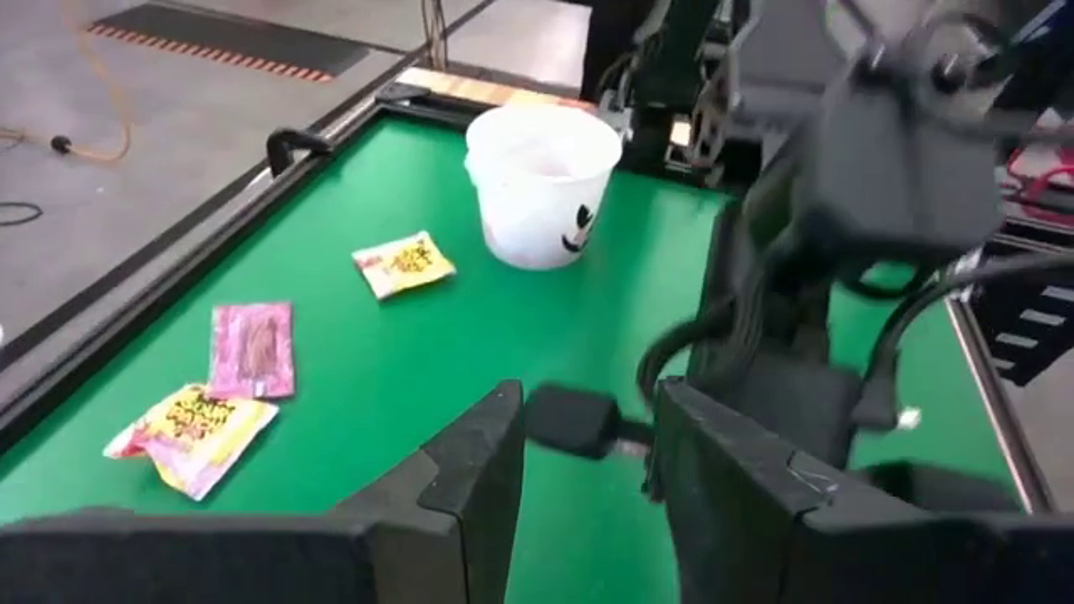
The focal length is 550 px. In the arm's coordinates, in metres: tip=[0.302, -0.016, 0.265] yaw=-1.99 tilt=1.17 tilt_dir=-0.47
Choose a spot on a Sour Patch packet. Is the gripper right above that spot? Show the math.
Sour Patch packet: at (195, 430)
Spot straight below the gripper: below the picture
Gap right in the picture: about -0.227 m
Gap up in the picture: about 0.152 m
Picture right, in the arm's axes = (cos(yaw), sin(yaw)) = (cos(-1.99), sin(-1.99)) = (-0.407, -0.913)
Picture up, in the arm's axes = (-sin(yaw), cos(yaw)) = (0.913, -0.407)
Move = gap right * picture right + gap up * picture up = -0.227 * (-0.407, -0.913) + 0.152 * (0.913, -0.407) = (0.231, 0.145) m
New position = tip + move = (0.302, -0.016) + (0.231, 0.145) = (0.533, 0.129) m
Distance to move = sqrt(0.231^2 + 0.145^2) = 0.273 m
Lined up (within 0.02 m)? 0.273 >= 0.02, so no
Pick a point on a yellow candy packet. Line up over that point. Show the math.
Yellow candy packet: at (400, 265)
Spot straight below the gripper: below the picture
Gap right in the picture: about -0.121 m
Gap up in the picture: about 0.345 m
Picture right, in the arm's axes = (cos(yaw), sin(yaw)) = (cos(-1.99), sin(-1.99)) = (-0.407, -0.913)
Picture up, in the arm's axes = (-sin(yaw), cos(yaw)) = (0.913, -0.407)
Move = gap right * picture right + gap up * picture up = -0.121 * (-0.407, -0.913) + 0.345 * (0.913, -0.407) = (0.364, -0.030) m
New position = tip + move = (0.302, -0.016) + (0.364, -0.030) = (0.666, -0.046) m
Distance to move = sqrt(0.364^2 + (-0.030)^2) = 0.365 m
Lined up to begin with (within 0.02 m)? 0.365 >= 0.02, so no
